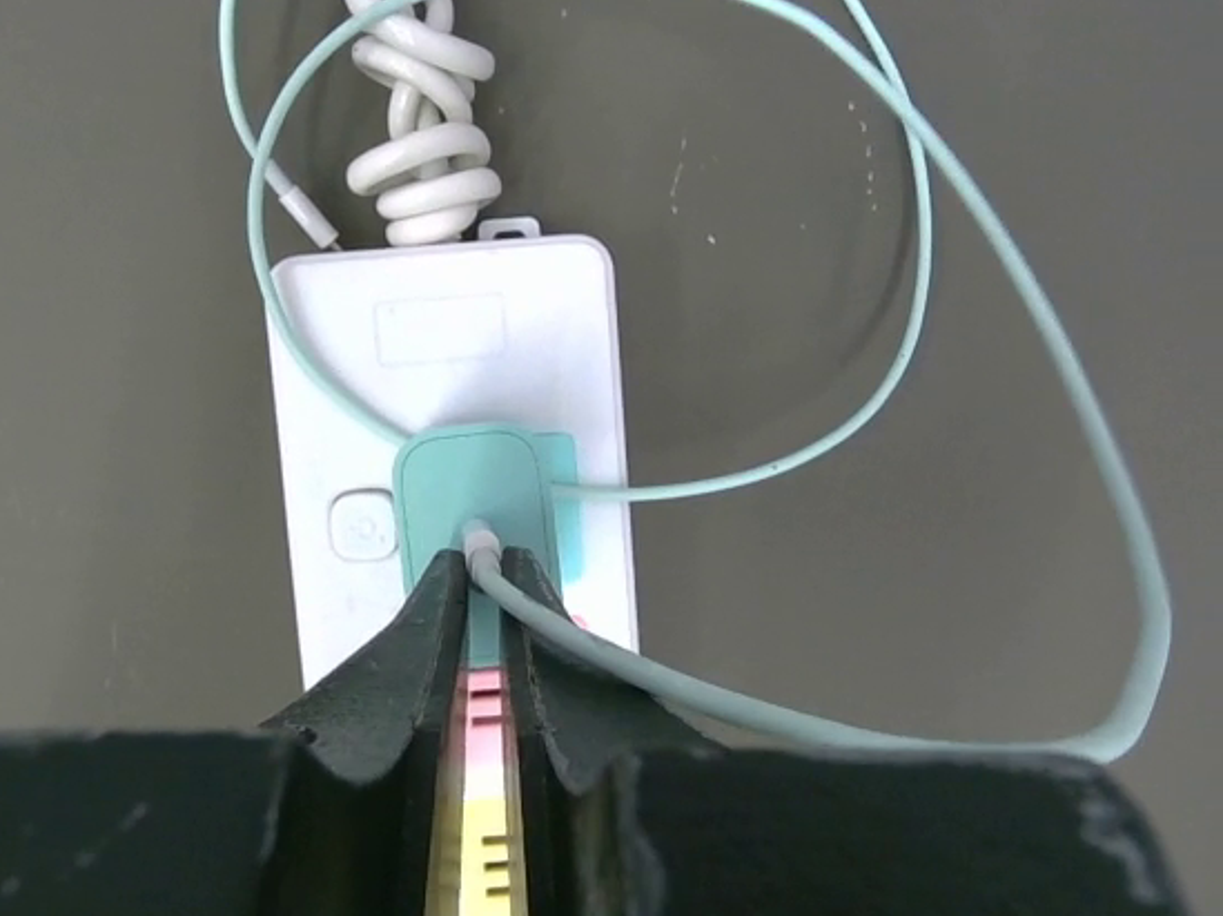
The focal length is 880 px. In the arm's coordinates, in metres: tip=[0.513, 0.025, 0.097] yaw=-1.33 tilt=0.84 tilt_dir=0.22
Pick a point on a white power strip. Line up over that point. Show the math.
White power strip: at (493, 330)
Going straight down, the gripper lands at: (485, 518)
Offset right in the picture ≈ 0.001 m
Offset up in the picture ≈ 0.045 m
Picture right, in the arm's axes = (cos(yaw), sin(yaw)) = (cos(-1.33), sin(-1.33)) = (0.238, -0.971)
Picture up, in the arm's axes = (-sin(yaw), cos(yaw)) = (0.971, 0.238)
Move = offset right · picture right + offset up · picture up = 0.001 · (0.238, -0.971) + 0.045 · (0.971, 0.238) = (0.044, 0.010) m
New position = tip + move = (0.513, 0.025) + (0.044, 0.010) = (0.557, 0.035) m
Distance to move = √(0.044² + 0.010²) = 0.045 m
Lined up to begin with (within 0.02 m)? 0.045 ≥ 0.02, so no
